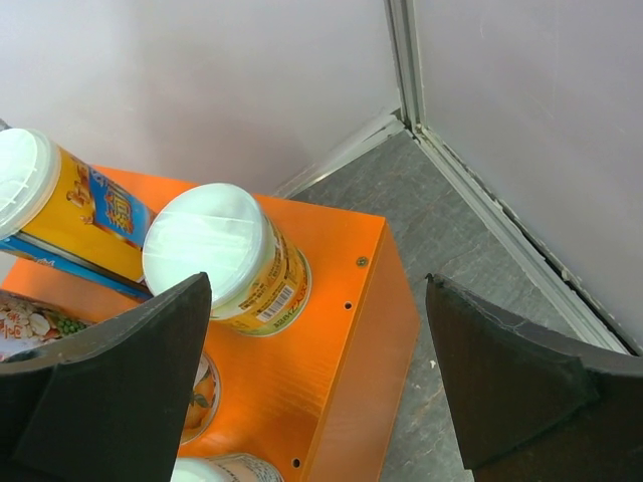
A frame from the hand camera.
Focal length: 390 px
The camera is separated from the surface at 191,209 by 222 millimetres.
Between the surface at 133,338 and the surface at 451,305, the greater distance from the camera belongs to the surface at 451,305.
Comparing the surface at 388,217 and the surface at 103,369, the more distant object is the surface at 388,217.
The depth of the surface at 106,405 is 78 millimetres.
